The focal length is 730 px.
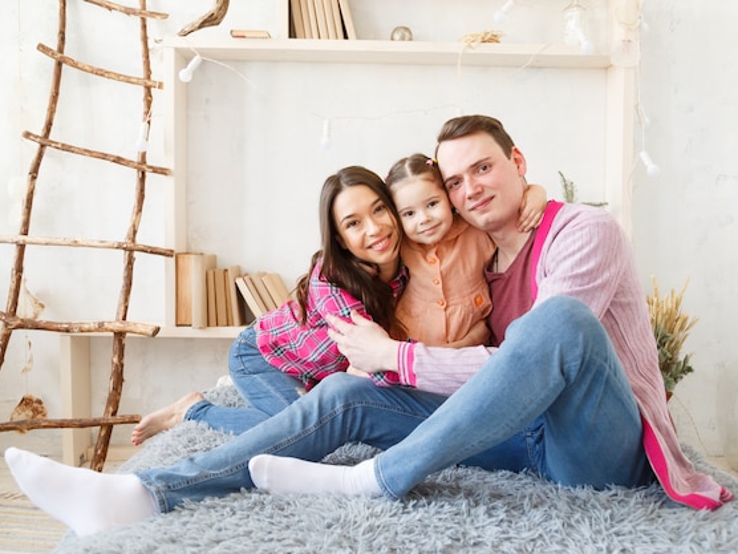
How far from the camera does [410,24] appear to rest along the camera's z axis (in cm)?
301

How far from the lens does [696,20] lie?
303 centimetres

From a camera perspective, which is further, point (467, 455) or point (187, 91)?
point (187, 91)

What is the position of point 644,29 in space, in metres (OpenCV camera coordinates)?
(1.06, -0.95, 2.79)

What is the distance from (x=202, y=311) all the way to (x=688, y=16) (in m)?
2.33

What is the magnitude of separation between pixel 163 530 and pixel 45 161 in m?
2.24

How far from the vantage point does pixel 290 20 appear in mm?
2878

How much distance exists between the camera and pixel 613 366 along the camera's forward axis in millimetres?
1327

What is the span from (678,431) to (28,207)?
9.30 feet

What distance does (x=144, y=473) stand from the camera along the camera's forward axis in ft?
4.57

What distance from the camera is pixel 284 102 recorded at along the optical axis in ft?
9.95

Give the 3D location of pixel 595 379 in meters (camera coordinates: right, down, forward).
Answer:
(0.41, 0.18, 1.31)

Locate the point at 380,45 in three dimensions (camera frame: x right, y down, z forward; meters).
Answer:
(0.04, -0.89, 2.79)

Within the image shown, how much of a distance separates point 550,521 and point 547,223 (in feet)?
2.22

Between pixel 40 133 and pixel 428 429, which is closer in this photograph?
pixel 428 429

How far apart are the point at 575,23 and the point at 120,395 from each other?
230 cm

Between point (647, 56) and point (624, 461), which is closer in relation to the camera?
point (624, 461)

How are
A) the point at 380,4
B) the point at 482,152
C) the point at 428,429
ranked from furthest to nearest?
the point at 380,4 → the point at 482,152 → the point at 428,429

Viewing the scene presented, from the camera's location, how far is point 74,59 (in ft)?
9.92

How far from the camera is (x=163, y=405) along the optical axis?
3.11m

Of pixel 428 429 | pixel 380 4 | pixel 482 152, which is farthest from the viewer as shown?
pixel 380 4

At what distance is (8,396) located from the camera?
311 cm

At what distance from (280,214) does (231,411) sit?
3.94 feet
